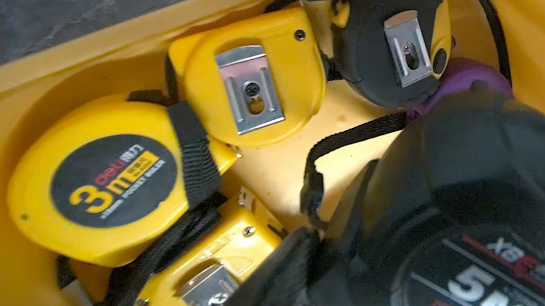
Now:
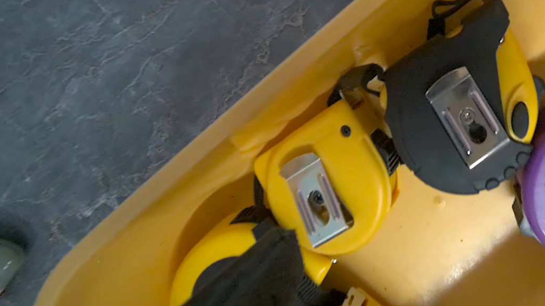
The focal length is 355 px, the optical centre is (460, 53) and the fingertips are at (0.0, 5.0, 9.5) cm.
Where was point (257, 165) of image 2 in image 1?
[175, 47]
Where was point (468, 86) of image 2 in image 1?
[414, 27]
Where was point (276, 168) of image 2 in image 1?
[209, 54]
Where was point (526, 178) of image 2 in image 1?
[427, 106]
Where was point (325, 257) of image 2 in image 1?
[232, 149]
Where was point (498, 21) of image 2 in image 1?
out of view
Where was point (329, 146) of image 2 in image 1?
[279, 45]
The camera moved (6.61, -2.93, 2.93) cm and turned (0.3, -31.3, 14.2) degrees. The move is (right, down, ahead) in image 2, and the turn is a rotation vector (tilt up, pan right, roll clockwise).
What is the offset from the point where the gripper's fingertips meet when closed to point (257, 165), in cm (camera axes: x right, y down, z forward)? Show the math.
Match in image 1: (175, 47)
Lens distortion: small
With the camera's turn undone = (175, 47) rotated by (-0.3, 31.3, -14.2) degrees = (418, 84)
Disparity in x = 418 - 257 = 161 px
Pixels from centre = 418 - 460 = -42 px
Depth = (focal length * move right - pixels from centre * move ahead) / disparity = (355 * 6.61 - (-42) * 2.93) / 161 = (2346.55 - (-123.06)) / 161 = 2469.61 / 161 = 15.3 cm
Right of the camera ≈ -8.8 cm
Down from the camera ≈ 4.5 cm
From the fingertips = (right, down, depth) - fingertips = (-8.8, 4.5, 15.3) - (0.0, 5.0, 9.5) = (-8.8, -0.5, 5.8) cm
Between the fingers? no
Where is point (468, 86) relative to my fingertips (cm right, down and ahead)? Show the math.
Match in image 1: (414, 27)
Lens distortion: small
With the camera's turn undone = (414, 27) rotated by (-0.3, 31.3, -14.2) degrees = (610, 14)
Disparity in x = 610 - 468 = 142 px
Pixels from centre = 610 - 460 = 150 px
Depth = (focal length * move right - pixels from centre * move ahead) / disparity = (355 * 6.61 - 150 * 2.93) / 142 = (2346.55 - 439.5) / 142 = 1907.05 / 142 = 13.4 cm
Right of the camera = (x - centre x) * depth / focal length = (468 - 460) * 13.4 / 355 = 0.3 cm
Down from the camera = (y - centre y) * depth / focal length = (86 - 53) * 13.4 / 355 = 1.2 cm
From the fingertips = (right, down, depth) - fingertips = (0.3, 1.2, 13.4) - (0.0, 5.0, 9.5) = (0.3, -3.8, 3.9) cm
Between the fingers? no
